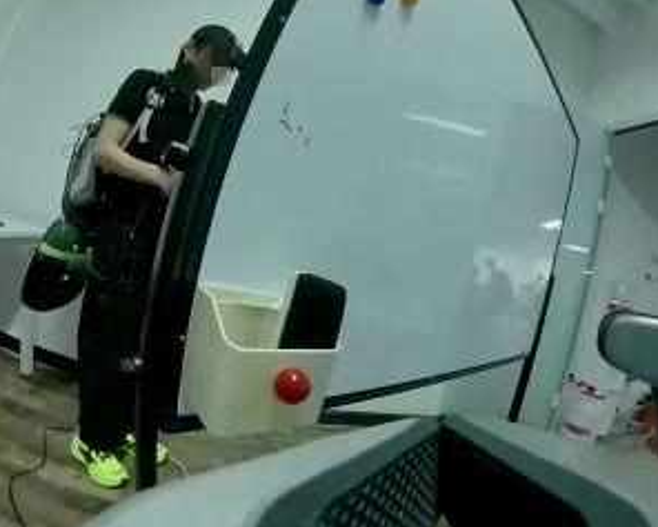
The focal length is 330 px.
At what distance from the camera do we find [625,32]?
1607 millimetres

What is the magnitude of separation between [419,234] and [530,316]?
740 mm

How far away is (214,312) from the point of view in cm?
28.8

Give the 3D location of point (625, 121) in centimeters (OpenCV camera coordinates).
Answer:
(198.3, -102.2, 160.6)

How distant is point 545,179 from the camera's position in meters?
0.865

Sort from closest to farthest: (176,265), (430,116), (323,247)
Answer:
(176,265) < (323,247) < (430,116)

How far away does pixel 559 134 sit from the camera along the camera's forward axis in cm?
88.0

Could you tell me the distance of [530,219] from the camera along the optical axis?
834 mm

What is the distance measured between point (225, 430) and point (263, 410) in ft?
0.118

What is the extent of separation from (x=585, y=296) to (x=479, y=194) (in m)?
1.955

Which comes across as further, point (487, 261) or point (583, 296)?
point (583, 296)

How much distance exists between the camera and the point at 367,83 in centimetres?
40.7

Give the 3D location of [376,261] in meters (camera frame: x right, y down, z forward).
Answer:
(0.069, -0.003, 0.487)

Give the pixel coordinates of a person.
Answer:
(143, 274)

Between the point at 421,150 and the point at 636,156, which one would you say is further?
the point at 636,156

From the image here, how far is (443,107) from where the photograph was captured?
1.662 ft

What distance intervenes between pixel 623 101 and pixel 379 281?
8.426 feet

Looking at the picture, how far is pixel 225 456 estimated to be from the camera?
148.7cm
